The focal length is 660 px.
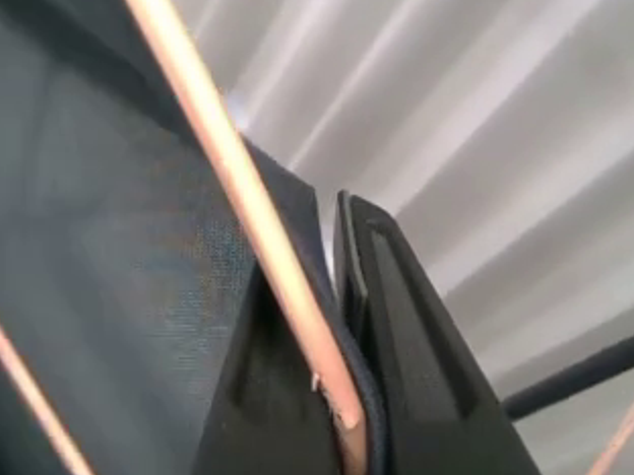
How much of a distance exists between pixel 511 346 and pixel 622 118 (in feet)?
1.46

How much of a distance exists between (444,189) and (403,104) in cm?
18.4

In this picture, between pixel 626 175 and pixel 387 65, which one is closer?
pixel 626 175

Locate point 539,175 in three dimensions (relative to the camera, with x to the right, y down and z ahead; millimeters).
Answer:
(369, -104, 1128)

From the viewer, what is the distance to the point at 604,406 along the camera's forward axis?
1.14 metres

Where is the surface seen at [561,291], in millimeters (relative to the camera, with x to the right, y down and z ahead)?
(413, 92, 1152)

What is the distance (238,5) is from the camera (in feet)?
4.86

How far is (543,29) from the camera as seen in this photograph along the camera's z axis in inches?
41.29

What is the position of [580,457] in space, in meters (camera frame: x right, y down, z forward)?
(0.463, 0.391, 1.200)

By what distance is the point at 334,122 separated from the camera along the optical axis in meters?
1.39

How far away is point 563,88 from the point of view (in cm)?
105.4

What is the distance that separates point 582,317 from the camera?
112.5 centimetres

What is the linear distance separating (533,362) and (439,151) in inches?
16.24

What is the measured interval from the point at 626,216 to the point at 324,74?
0.65m

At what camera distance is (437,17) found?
3.830 feet

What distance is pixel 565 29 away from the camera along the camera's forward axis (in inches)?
40.26

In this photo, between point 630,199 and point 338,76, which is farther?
point 338,76

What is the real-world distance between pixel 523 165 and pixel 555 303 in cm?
24.4

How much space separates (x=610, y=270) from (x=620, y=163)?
0.578 feet

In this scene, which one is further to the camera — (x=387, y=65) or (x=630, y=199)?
(x=387, y=65)

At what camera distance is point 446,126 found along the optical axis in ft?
4.02
